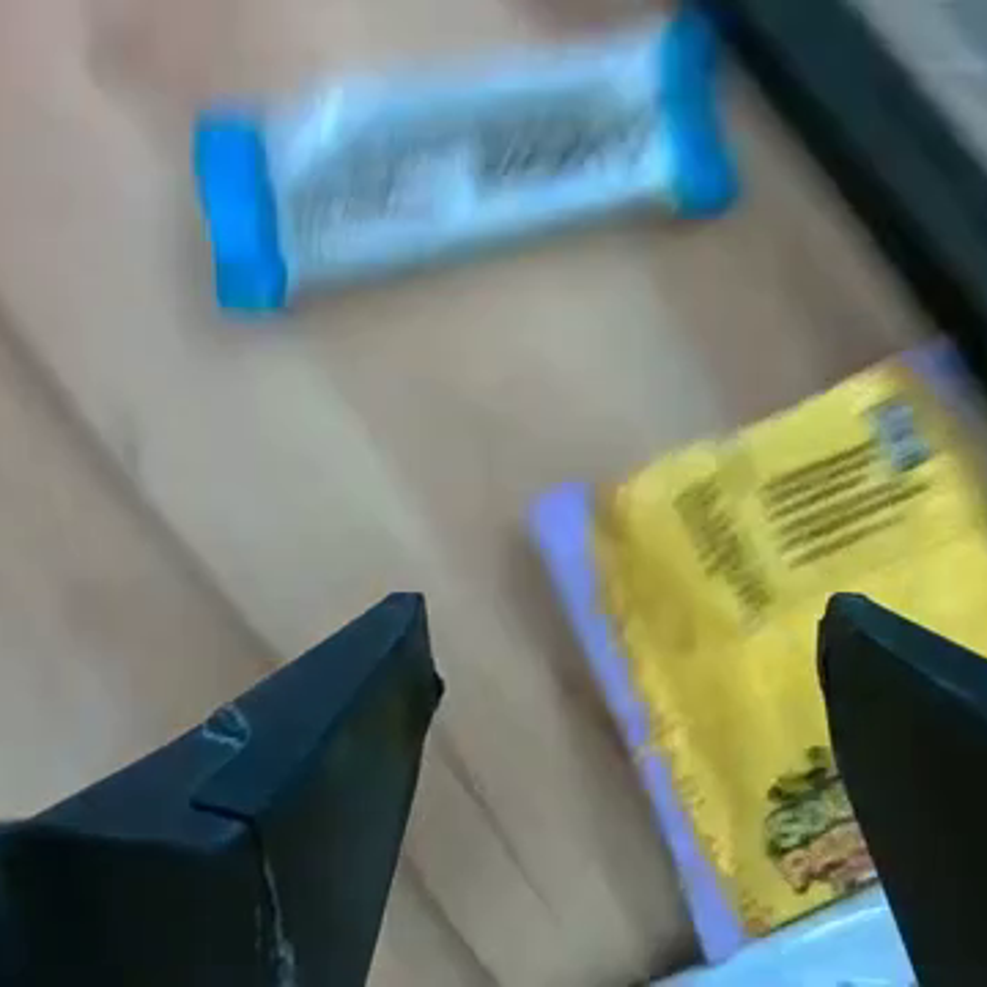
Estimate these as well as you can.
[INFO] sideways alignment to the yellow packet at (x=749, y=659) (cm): right 2.0
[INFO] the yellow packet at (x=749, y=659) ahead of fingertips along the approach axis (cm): 2.9
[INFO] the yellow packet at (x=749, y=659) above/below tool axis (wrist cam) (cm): down 2.1
